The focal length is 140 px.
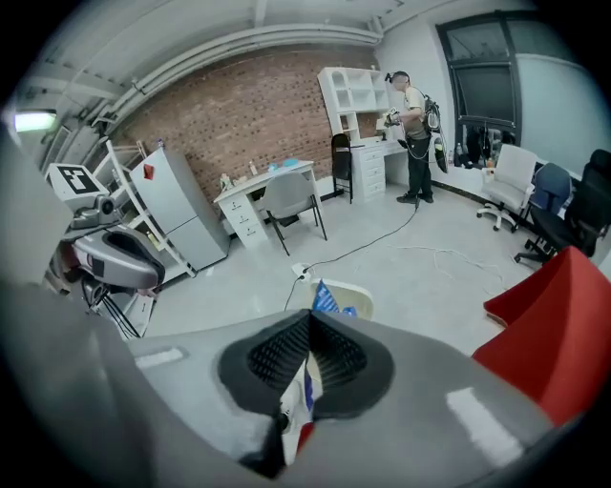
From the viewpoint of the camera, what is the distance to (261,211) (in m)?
2.104

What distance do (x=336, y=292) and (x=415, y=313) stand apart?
0.744 metres

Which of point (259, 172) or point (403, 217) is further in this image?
point (259, 172)

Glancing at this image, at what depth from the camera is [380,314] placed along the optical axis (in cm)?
79.0

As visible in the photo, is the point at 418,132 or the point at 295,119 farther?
the point at 295,119

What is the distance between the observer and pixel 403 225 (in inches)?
53.11

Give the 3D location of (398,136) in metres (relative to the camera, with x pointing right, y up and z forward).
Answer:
(1.477, 1.741, 1.827)

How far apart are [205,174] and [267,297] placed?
186.4 centimetres

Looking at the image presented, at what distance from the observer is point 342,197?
7.371ft

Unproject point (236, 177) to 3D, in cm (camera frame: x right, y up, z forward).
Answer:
(-103.2, 91.5, 181.5)

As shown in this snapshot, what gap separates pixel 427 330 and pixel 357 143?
2268 millimetres

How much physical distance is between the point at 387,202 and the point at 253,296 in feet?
6.433

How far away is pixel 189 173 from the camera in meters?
1.453

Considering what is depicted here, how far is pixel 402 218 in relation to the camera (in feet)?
4.699

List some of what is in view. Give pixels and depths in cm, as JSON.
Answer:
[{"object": "brick wall", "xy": [221, 125], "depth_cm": 138.7}]

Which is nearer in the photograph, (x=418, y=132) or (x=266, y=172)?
(x=418, y=132)

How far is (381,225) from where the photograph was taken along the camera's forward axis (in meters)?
1.453

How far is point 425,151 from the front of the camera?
1.197 metres
